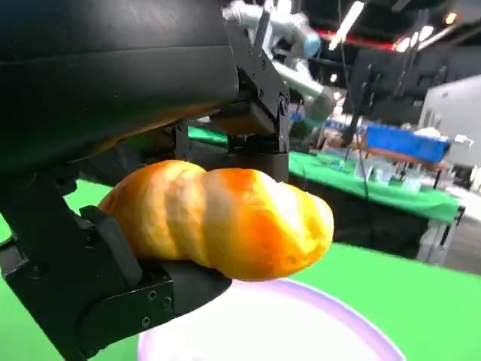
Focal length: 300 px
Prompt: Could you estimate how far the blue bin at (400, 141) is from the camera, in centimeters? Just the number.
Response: 92

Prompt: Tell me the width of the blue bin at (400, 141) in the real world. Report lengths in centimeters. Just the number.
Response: 7

